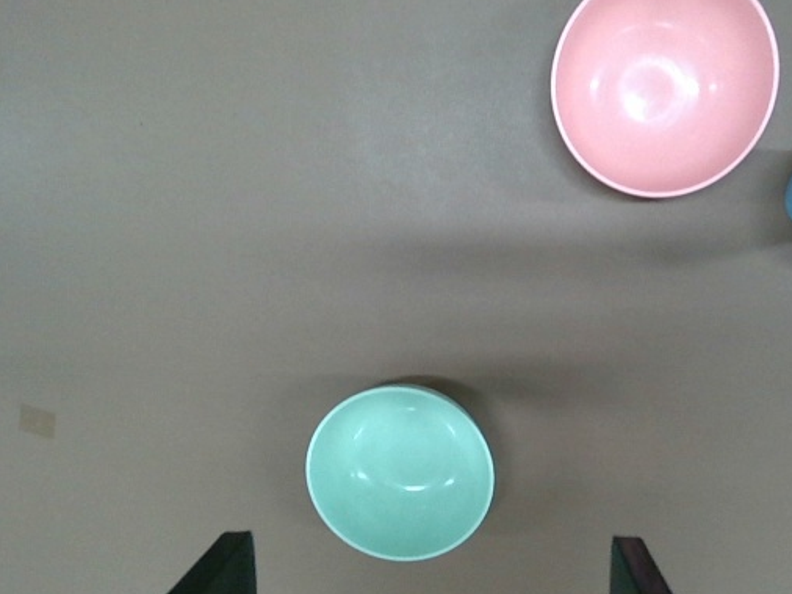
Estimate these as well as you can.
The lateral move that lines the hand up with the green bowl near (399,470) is 0.048 m left.
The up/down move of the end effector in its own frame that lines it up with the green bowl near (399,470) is 0.089 m down.
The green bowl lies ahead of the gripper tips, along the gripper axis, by 0.307 m.
